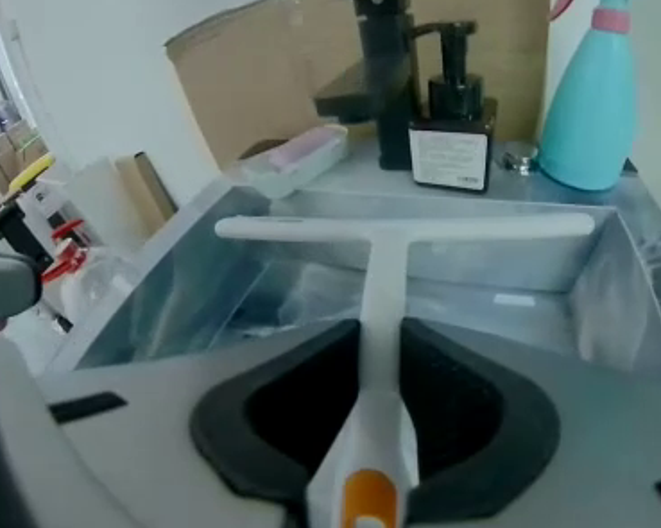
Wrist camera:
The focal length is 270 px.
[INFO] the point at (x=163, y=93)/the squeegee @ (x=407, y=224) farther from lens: The point at (x=163, y=93)
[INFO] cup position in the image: No cup visible
